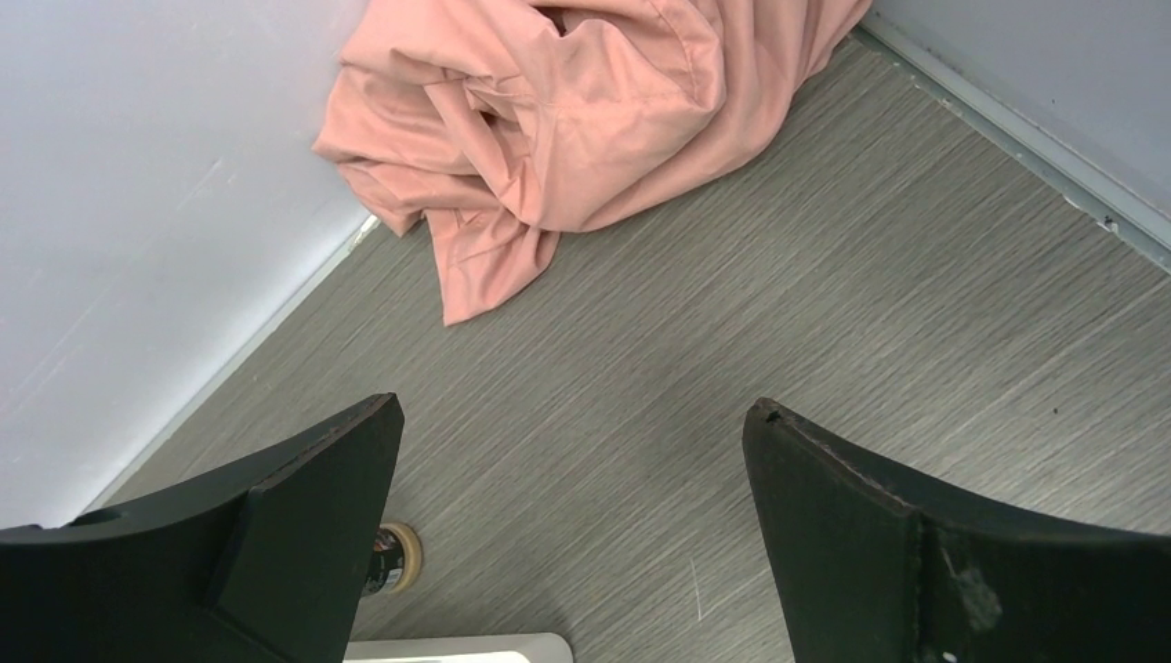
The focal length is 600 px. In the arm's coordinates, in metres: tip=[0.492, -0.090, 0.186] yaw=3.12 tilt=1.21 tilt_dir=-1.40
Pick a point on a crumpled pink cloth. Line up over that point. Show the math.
Crumpled pink cloth: at (580, 111)
Spot straight below the gripper: (719, 462)
Offset right in the picture ≈ -0.031 m
Offset up in the picture ≈ 0.149 m
Picture right, in the arm's axes = (cos(yaw), sin(yaw)) = (cos(3.12), sin(3.12)) = (-1.000, 0.022)
Picture up, in the arm's axes = (-sin(yaw), cos(yaw)) = (-0.022, -1.000)
Move = offset right × picture right + offset up × picture up = -0.031 × (-1.000, 0.022) + 0.149 × (-0.022, -1.000) = (0.028, -0.150) m
Target = tip + move = (0.492, -0.090) + (0.028, -0.150) = (0.520, -0.240) m
Distance to move = √(0.028² + (-0.150)²) = 0.153 m
Lined up to begin with (within 0.02 m)? 0.153 ≥ 0.02, so no
